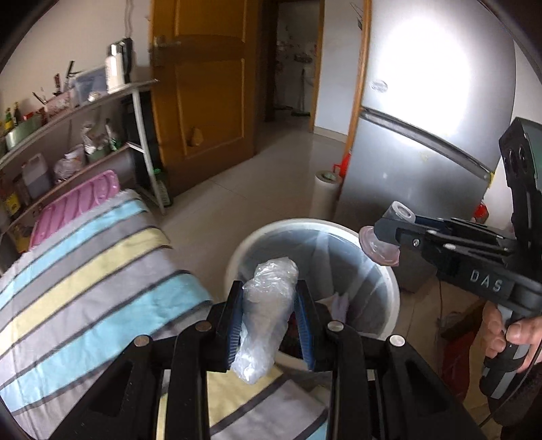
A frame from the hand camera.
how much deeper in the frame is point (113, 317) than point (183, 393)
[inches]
4.8

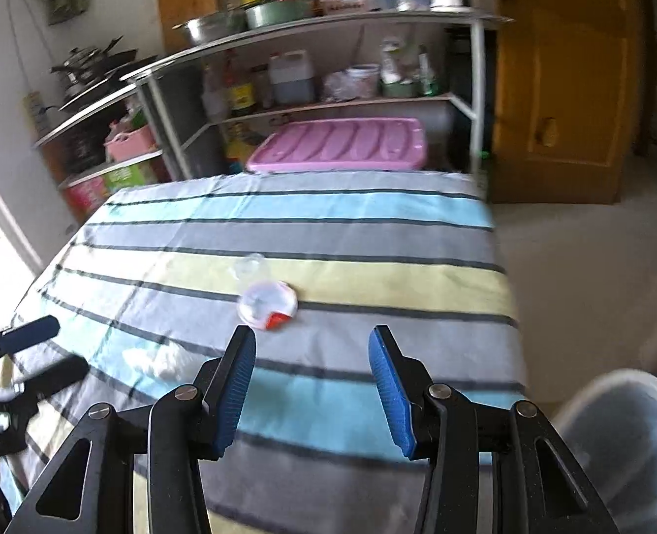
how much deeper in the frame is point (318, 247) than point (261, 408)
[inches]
3.8

